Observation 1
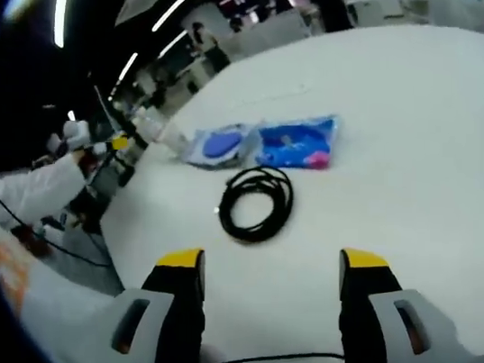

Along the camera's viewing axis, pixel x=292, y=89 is 42.5 centimetres out.
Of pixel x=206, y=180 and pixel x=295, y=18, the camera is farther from pixel x=295, y=18.
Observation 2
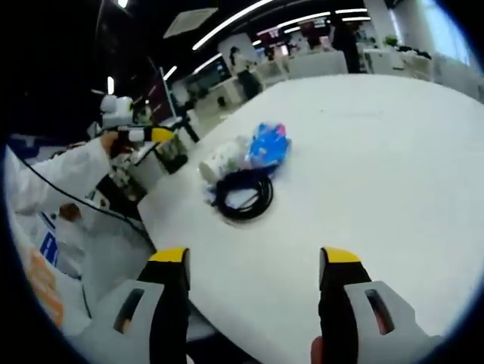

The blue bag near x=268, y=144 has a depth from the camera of 35.4 centimetres.
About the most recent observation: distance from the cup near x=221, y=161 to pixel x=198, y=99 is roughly 522.2 centimetres
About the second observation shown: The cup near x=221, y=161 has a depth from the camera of 31.0 centimetres.
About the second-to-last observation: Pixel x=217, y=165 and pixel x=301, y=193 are 19.8 centimetres apart.
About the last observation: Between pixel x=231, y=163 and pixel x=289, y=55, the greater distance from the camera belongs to pixel x=289, y=55.
